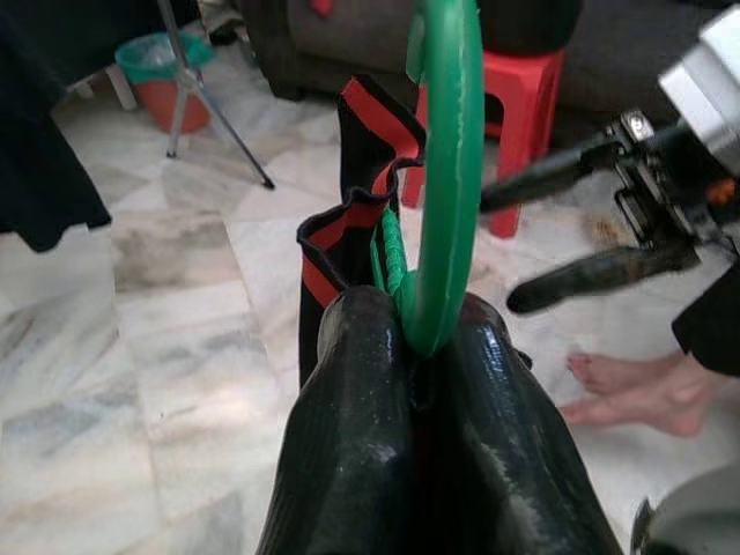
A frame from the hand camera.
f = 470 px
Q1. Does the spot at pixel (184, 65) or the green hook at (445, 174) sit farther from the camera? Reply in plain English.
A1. Comparing the spot at pixel (184, 65) with the green hook at (445, 174), the object at greater depth is the spot at pixel (184, 65).

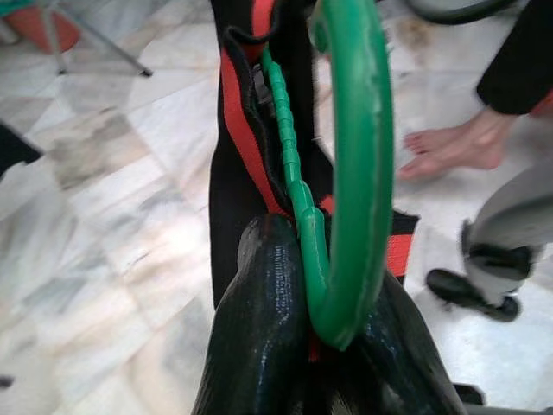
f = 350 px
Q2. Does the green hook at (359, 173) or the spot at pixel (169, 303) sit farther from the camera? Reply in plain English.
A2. Comparing the green hook at (359, 173) with the spot at pixel (169, 303), the object at greater depth is the spot at pixel (169, 303).

